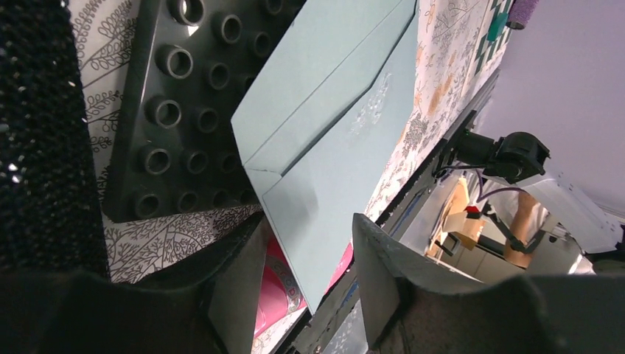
> Please estimate how far the envelope at (x=322, y=114) lies ahead of the gripper tips along its pointing axis. Measure in centimeters. Say it as you would aloud.
Four centimetres
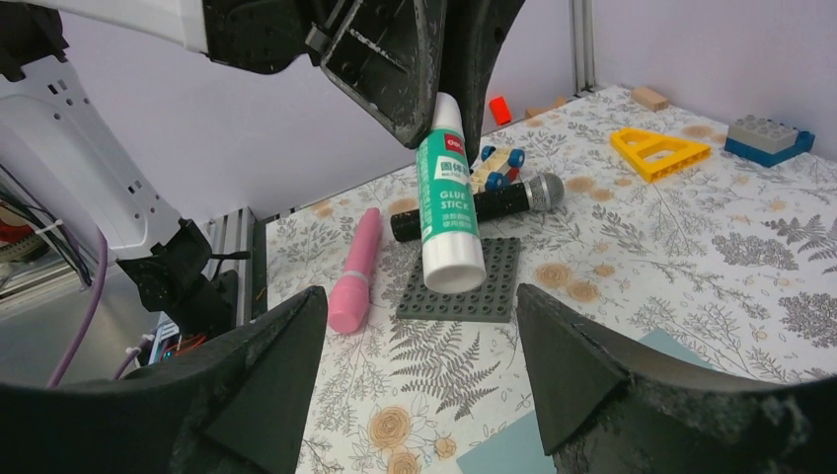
> Please estimate how far the dark grey studded plate at (x=481, y=305) lies ahead of the gripper tips along its pointing axis. Measure in centimeters. Say it as you would aloud.
Sixteen centimetres
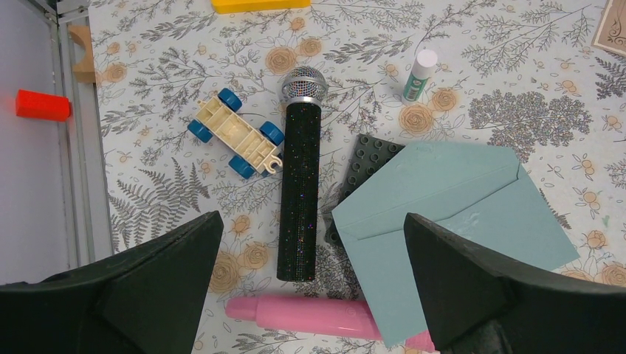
> Please estimate how far the envelope at (x=461, y=184) lies ahead of the gripper tips along its pointing axis. Measure in centimeters. Say it as you would aloud.
Thirteen centimetres
